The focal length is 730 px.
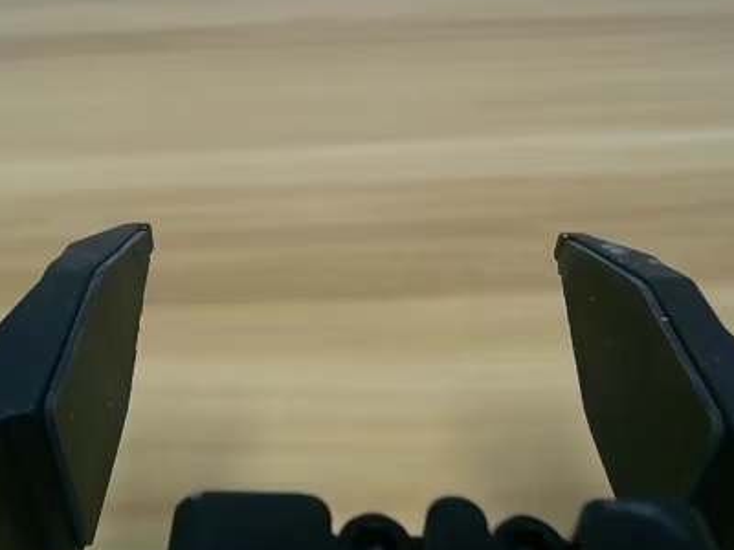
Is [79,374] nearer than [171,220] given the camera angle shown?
Yes

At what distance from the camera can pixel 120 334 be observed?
0.102 metres

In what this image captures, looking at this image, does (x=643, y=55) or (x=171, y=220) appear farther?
(x=643, y=55)

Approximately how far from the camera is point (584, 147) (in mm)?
263

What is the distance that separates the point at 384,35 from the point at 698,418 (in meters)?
0.294

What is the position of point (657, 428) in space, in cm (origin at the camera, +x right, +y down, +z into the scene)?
(3.6, 1.9, 9.3)

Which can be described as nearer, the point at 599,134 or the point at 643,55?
the point at 599,134

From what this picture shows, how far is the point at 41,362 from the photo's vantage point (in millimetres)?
81

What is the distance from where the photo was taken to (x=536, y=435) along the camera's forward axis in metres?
0.168

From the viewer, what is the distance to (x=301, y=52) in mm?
331

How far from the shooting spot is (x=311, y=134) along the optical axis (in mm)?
271

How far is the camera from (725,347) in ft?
0.293

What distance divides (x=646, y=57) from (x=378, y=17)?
130 mm

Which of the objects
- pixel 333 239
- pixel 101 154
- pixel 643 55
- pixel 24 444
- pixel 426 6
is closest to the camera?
pixel 24 444

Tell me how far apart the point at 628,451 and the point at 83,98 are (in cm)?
26.9

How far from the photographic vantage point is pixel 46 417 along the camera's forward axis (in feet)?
0.249

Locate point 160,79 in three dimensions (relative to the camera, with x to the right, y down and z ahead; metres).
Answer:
(-0.092, -0.087, 0.310)

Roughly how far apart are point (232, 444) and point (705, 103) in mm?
229

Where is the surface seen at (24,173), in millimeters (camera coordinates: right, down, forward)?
(-123, -37, 250)

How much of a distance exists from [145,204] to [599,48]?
0.216 meters

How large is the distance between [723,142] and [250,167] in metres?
0.169

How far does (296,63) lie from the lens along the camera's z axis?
32.2 cm

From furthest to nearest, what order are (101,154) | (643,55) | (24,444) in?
1. (643,55)
2. (101,154)
3. (24,444)
